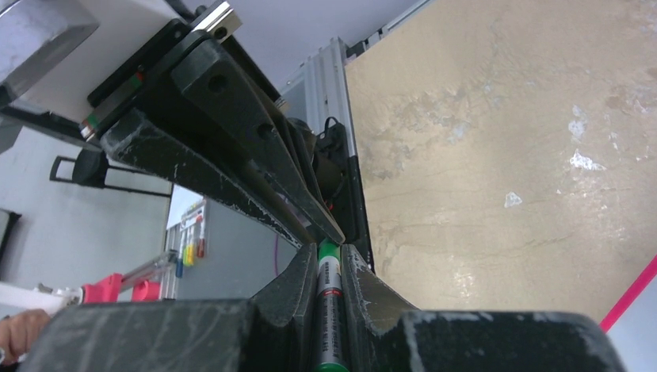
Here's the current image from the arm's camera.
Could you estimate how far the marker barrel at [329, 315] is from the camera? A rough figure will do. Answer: approximately 10 centimetres
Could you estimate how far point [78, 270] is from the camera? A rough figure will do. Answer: approximately 219 centimetres
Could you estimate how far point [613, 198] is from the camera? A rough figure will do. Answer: approximately 29 centimetres
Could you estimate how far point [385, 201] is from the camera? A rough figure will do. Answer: approximately 46 centimetres
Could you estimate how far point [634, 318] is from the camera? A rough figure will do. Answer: approximately 22 centimetres
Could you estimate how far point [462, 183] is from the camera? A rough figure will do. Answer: approximately 39 centimetres
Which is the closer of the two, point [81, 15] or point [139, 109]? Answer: point [81, 15]
